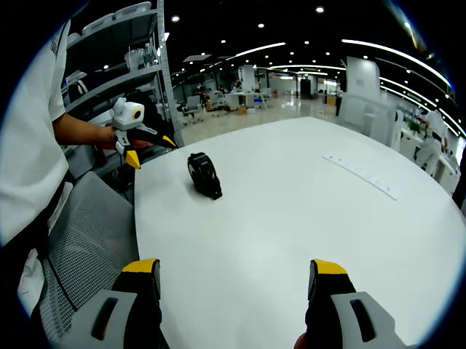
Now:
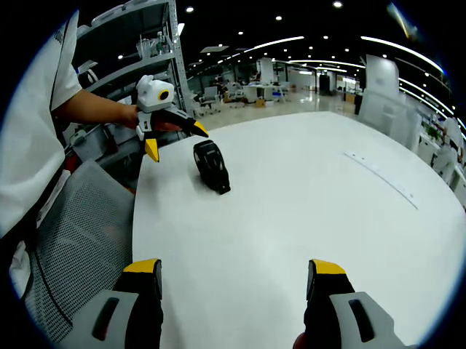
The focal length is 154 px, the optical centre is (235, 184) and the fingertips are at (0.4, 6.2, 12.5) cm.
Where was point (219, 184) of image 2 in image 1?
[212, 190]
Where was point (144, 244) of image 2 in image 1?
[149, 248]
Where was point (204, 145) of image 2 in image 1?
[198, 158]
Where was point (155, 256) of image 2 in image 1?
[154, 256]
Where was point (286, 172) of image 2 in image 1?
[271, 177]
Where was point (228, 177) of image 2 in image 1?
[219, 184]
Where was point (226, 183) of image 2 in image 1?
[218, 189]
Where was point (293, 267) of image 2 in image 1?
[289, 268]
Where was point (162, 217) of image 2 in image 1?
[161, 223]
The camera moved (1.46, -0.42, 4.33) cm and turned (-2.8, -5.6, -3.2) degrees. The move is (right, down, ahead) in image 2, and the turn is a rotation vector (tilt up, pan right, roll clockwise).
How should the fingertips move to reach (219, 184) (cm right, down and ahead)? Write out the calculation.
Same point in image 1: (212, 190)
Lens distortion: small
With the camera's turn undone = (212, 190) rotated by (2.8, 5.6, 3.2) degrees = (227, 182)
Parallax in x = 227 - 219 = 8 px, too small to triangulate
Estimated depth ≈ 31.1 cm
Right of the camera = (x - centre x) × depth / focal length = (219 - 235) × 31.1 / 154 = -3.2 cm
Down from the camera = (y - centre y) × depth / focal length = (184 - 184) × 31.1 / 154 = 0.0 cm
Offset = (right, down, depth) - fingertips = (-3.2, 0.0, 31.1) - (0.4, 6.2, 12.5) = (-3.6, -6.2, 18.6) cm
Between the fingers? no
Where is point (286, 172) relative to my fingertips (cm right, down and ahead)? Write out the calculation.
Same point in image 1: (271, 177)
Lens distortion: small
With the camera's turn undone = (271, 177) rotated by (2.8, 5.6, 3.2) degrees = (288, 172)
Parallax in x = 288 - 286 = 2 px, too small to triangulate
Estimated depth ≈ 33.2 cm
Right of the camera ≈ 11.5 cm
Down from the camera ≈ -2.7 cm
Offset = (right, down, depth) - fingertips = (11.5, -2.7, 33.2) - (0.4, 6.2, 12.5) = (11.1, -8.9, 20.7) cm
Between the fingers? no
